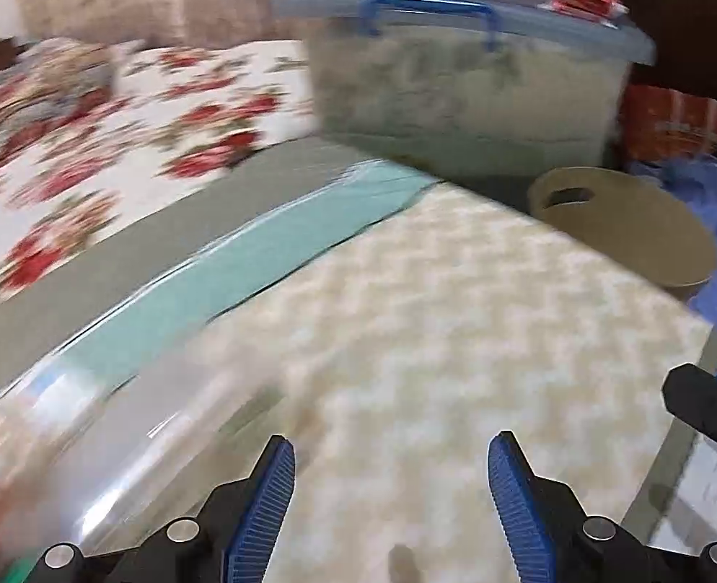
<question>What's the spatial distance between pixel x=187, y=34 and pixel x=87, y=287 (meters)?</question>
<answer>roughly 1.397 meters</answer>
<question>If I'm looking through this camera, how far away is pixel x=633, y=325 (meters)?</question>
<answer>roughly 0.266 meters</answer>
<question>Assess if pixel x=87, y=287 is at a larger distance from the camera than pixel x=151, y=3.</question>
<answer>no</answer>
<question>Estimate depth: pixel x=450, y=532. Give it in meters.</question>
<answer>roughly 0.175 meters</answer>
<question>At what distance from the camera does pixel x=187, y=34 appear (meters)?</question>
<answer>roughly 1.321 meters</answer>
<question>Find the depth of pixel x=665, y=460. Give it in meters.</question>
<answer>roughly 0.188 meters</answer>
